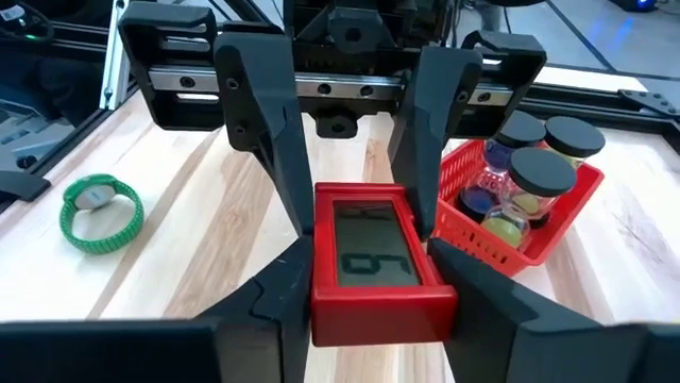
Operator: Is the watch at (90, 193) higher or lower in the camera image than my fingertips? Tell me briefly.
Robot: The watch at (90, 193) is higher in the camera image.
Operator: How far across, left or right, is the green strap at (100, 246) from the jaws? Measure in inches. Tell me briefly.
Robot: 8 inches to the left.
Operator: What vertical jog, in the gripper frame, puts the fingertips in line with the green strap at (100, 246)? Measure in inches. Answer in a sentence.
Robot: It's 3 inches down.
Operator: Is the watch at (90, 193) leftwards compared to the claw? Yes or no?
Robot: Yes
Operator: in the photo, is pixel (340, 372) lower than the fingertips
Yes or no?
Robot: Yes.
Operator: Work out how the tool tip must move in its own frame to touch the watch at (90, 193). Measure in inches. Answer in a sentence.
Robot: Move the gripper 9 inches to the left, 2 inches down and 7 inches forward.
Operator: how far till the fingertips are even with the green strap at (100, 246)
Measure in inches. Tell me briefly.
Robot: The green strap at (100, 246): 6 inches.
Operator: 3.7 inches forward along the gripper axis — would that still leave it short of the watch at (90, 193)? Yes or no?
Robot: Yes
